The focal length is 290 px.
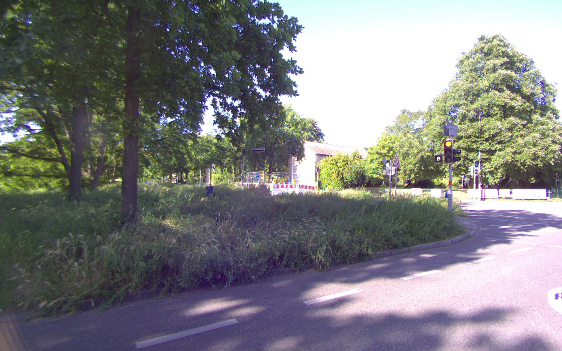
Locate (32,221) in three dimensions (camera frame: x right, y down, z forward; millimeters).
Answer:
(-4452, 753, 5124)

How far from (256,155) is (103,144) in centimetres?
1514

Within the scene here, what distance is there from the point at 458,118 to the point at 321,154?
104 ft

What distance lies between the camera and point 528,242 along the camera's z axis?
7.31m

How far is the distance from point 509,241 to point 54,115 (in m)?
22.9

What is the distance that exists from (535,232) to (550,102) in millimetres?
34976

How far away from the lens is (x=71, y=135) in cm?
1188

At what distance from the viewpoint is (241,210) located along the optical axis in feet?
23.5

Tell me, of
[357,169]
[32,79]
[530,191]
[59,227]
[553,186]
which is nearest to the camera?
[59,227]

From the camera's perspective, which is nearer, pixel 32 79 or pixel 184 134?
pixel 32 79

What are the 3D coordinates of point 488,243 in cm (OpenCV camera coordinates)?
(520, 161, 730)

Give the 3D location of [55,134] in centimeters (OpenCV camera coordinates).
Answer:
(-1660, -302, 2103)

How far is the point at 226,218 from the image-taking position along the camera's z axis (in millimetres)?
5984

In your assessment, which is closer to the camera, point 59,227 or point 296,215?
point 59,227

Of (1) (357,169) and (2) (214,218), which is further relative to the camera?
(1) (357,169)

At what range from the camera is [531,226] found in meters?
10.0

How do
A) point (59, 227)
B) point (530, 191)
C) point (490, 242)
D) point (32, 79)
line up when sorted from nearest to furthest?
point (59, 227) → point (32, 79) → point (490, 242) → point (530, 191)

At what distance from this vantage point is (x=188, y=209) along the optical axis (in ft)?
27.1

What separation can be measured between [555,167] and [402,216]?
2664 cm

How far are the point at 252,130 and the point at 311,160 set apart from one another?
169 ft

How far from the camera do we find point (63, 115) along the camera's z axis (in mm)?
16687

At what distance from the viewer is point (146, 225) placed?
603 cm

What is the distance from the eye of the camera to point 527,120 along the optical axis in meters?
29.3
